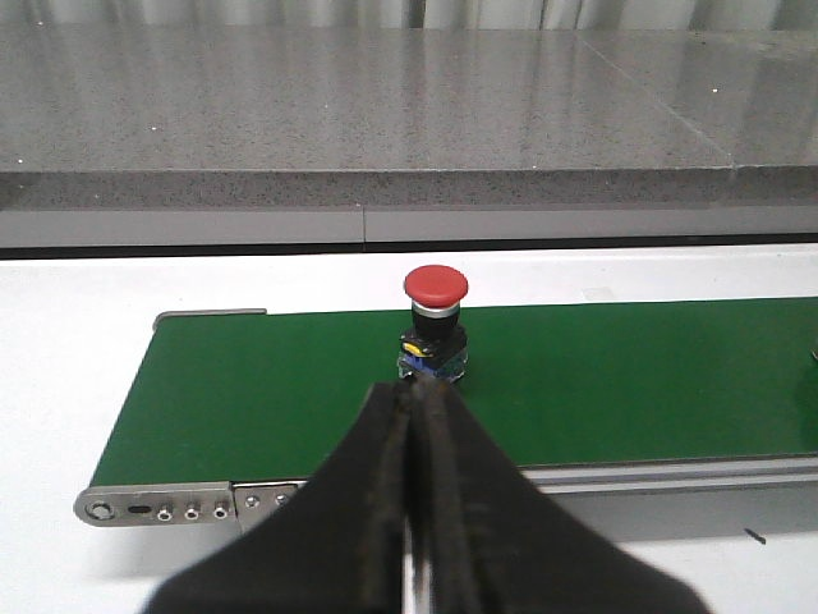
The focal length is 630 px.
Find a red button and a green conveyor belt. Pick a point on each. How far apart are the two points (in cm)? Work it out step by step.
Red button: at (436, 287), depth ≈ 35.6 cm
Green conveyor belt: at (239, 397), depth ≈ 39.0 cm
Offset in the image plane ≈ 13.9 cm
Depth offset = 39.0 - 35.6 = 3.4 cm
Straight-line distance = √(offset in the image plane² + depth offset²) = √(13.9² + 3.4²) = 14.3 cm
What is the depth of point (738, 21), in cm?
122.7
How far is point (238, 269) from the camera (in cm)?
63.5
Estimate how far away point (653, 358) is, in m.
0.426
